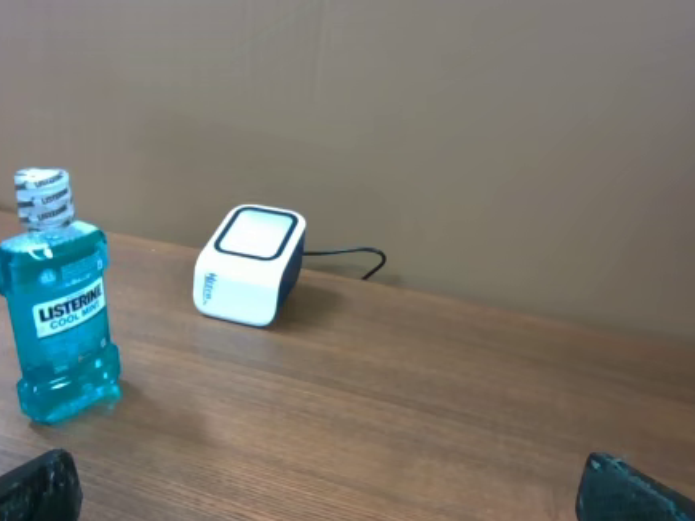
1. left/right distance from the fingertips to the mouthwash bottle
Maybe 0.177 m to the left.
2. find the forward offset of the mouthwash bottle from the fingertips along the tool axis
About 0.227 m along the axis.
